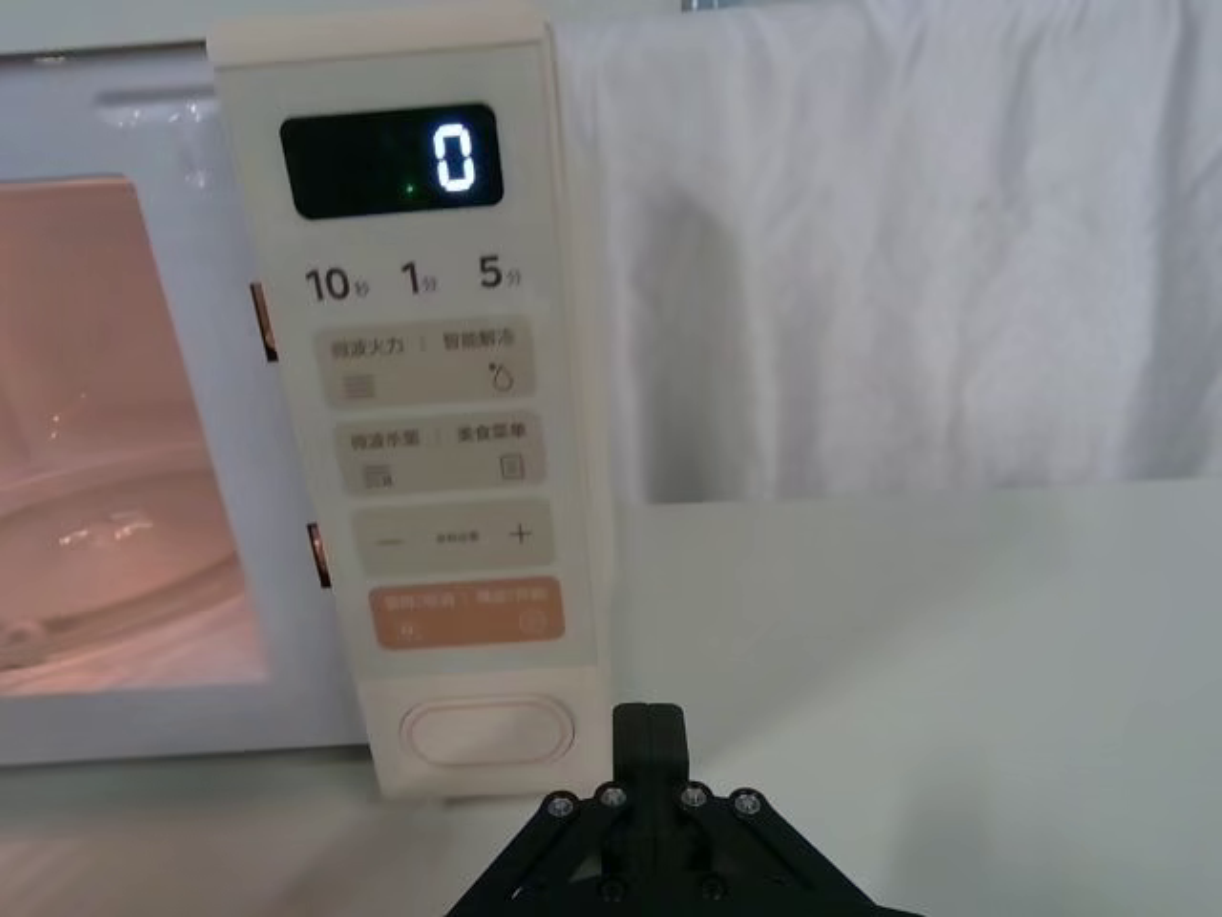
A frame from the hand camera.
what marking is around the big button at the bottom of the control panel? It has a thin pinkish rounded outline running around it.
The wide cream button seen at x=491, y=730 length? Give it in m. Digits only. 0.057
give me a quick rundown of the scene A white and cream microwave sits on a pale surface with its inside lit and its control panel facing the camera. A white cloth hangs to the right of it. A black gripper comes in from the bottom with its fingers together.
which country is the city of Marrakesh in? Marrakesh is in Morocco.
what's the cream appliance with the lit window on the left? A microwave oven
